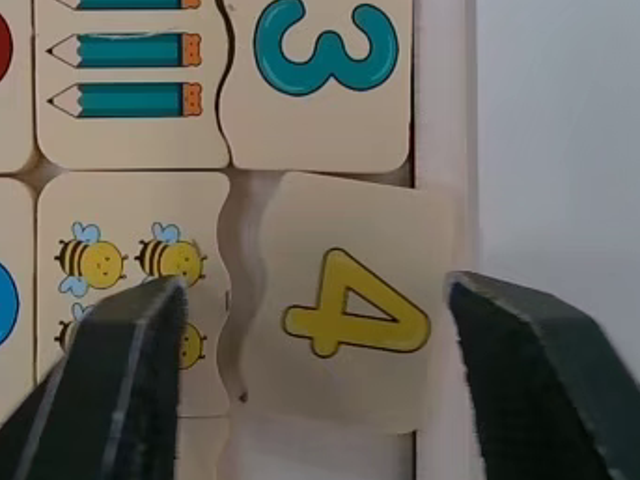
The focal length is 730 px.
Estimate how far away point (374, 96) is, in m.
0.106
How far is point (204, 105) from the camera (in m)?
0.105
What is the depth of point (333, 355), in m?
0.107
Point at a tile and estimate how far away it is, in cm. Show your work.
Pixel: (129, 19)
Edge pixels: (37, 48), (229, 45)
Span in the image = √((229 - 37)² + (48 - 45)²) = 192 px
Real span ≈ 2.8 cm
Depth = focal length · real span / span in the image = 730 · 2.8 / 192 = 10.6 cm
